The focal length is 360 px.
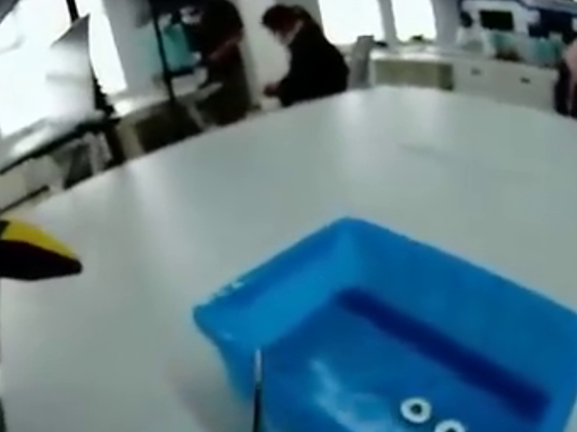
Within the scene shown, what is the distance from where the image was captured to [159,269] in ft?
1.022

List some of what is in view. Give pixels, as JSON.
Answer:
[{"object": "slim metal tweezers", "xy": [256, 419]}]

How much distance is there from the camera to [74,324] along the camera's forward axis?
25.4 centimetres

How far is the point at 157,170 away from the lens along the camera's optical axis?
59.7 cm

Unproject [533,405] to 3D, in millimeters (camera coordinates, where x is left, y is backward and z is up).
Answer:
(-131, -135, -90)

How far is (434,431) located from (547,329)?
2.92 inches

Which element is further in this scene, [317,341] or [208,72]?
[208,72]

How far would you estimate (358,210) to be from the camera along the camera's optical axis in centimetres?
36.0

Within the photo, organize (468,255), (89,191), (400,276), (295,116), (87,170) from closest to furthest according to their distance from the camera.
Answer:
1. (400,276)
2. (468,255)
3. (89,191)
4. (295,116)
5. (87,170)

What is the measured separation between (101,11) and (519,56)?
5.286 metres

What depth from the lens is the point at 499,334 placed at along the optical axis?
0.155 metres

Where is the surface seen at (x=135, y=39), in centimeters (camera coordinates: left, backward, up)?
(162.5, -343.3, 203.7)

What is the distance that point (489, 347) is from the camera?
0.161 m

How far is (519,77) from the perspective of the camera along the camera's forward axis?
2.006 metres

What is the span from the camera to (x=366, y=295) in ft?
0.762

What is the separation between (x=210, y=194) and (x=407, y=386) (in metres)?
0.351

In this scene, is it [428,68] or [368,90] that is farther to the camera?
[428,68]

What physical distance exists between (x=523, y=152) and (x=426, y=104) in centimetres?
38.0
